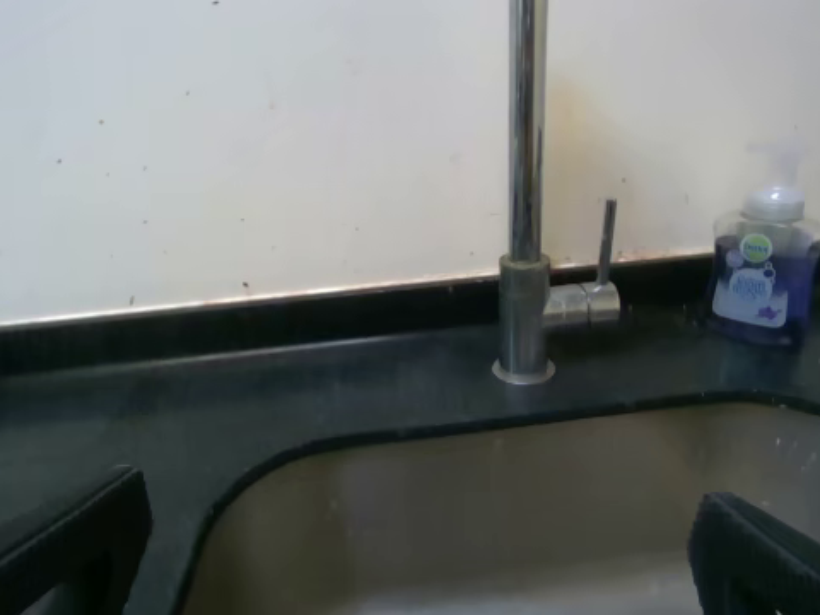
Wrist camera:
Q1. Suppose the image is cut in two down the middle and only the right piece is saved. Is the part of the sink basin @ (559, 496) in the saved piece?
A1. yes

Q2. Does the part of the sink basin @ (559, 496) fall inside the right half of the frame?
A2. yes

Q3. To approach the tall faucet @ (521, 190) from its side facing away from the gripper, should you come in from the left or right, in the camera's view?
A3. right

